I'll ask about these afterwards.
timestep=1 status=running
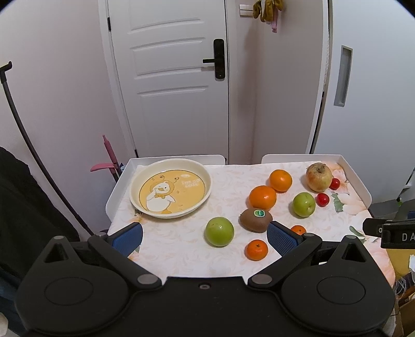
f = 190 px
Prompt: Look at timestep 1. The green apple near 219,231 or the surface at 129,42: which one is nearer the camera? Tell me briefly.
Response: Going with the green apple near 219,231.

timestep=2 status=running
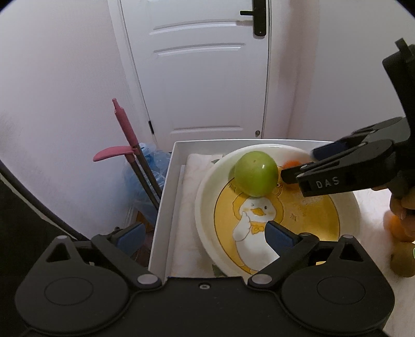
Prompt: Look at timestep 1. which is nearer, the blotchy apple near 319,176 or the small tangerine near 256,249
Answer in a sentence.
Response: That's the small tangerine.

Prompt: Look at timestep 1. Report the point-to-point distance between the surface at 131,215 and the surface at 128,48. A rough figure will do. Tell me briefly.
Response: About 1.17 m apart.

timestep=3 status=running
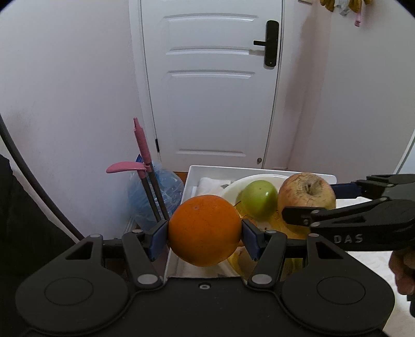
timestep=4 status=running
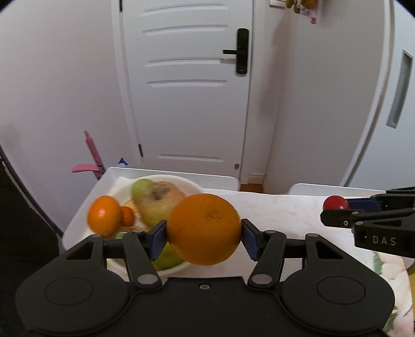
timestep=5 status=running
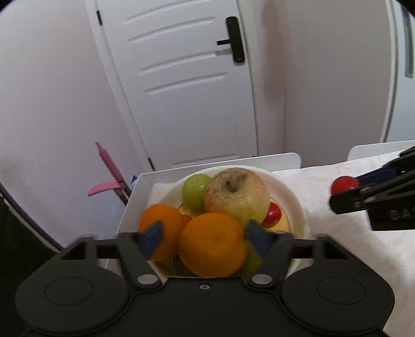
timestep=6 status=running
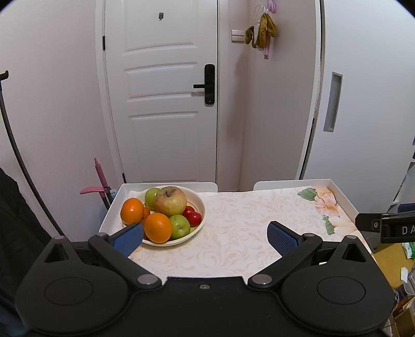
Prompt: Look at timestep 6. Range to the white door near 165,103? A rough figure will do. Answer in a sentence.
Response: That's 1.22 m.

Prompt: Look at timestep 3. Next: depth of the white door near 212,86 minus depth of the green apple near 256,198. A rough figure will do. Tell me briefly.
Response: 0.77 m farther.

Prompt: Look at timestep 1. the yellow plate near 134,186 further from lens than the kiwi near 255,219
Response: Yes.

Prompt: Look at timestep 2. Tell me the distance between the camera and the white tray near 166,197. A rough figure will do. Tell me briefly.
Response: Roughly 0.22 m from the viewpoint.

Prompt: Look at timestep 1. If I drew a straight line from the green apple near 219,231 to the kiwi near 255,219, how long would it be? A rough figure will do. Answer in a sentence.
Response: The distance is about 0.08 m.

